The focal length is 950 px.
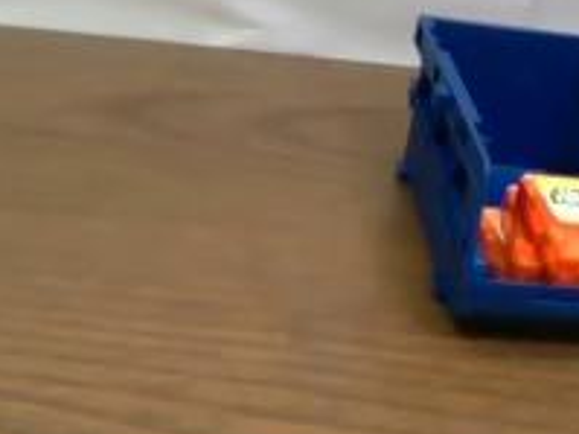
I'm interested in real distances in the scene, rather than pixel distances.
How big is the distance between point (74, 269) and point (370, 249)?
136mm

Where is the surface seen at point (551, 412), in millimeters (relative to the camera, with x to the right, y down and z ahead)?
(101, 75, 363)

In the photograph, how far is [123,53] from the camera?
1.898 feet

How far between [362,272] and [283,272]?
0.036m

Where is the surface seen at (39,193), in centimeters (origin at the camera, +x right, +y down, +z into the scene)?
(-11.7, -1.1, 44.1)

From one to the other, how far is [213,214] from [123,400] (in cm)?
12.9

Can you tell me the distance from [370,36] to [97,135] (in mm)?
203

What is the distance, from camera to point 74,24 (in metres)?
0.589

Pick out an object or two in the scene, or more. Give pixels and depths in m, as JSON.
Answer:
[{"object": "orange candy", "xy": [562, 228], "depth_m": 0.393}, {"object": "tray", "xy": [536, 289], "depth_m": 0.374}]

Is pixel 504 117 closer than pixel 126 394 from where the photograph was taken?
No

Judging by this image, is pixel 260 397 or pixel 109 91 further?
pixel 109 91

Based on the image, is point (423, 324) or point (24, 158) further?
point (24, 158)

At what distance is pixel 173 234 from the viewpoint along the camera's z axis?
1.405 ft

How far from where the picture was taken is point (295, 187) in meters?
0.477

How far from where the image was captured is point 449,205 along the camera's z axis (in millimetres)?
406

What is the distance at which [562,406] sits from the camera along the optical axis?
1.203ft

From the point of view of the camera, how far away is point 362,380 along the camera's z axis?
0.365 meters

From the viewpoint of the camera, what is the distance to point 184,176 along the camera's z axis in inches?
18.55
